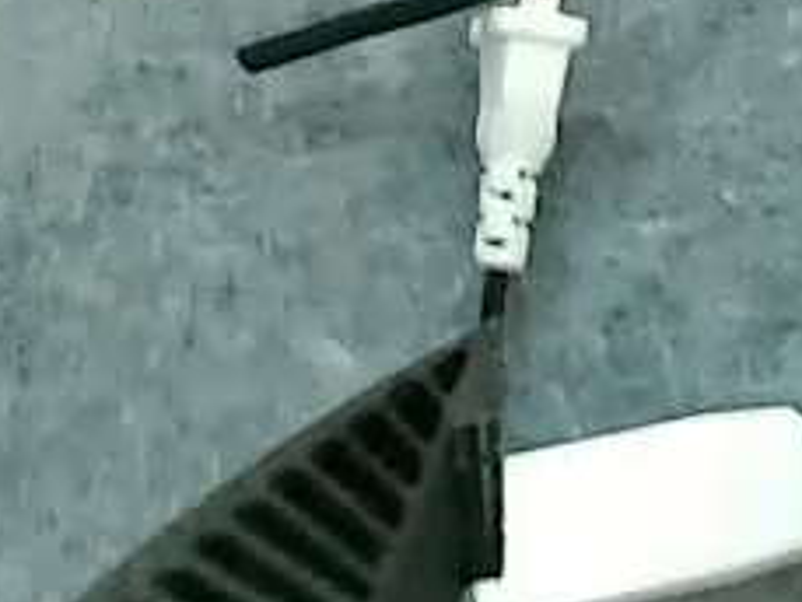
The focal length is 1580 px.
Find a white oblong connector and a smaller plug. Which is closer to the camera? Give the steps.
White oblong connector: pixel (698, 502), depth ≈ 20.8 cm
Smaller plug: pixel (527, 36), depth ≈ 23.3 cm
Comparison: 20.8 < 23.3
Closer to the camera: white oblong connector
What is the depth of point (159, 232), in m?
0.256
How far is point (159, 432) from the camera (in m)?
0.249
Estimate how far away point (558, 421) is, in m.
0.240
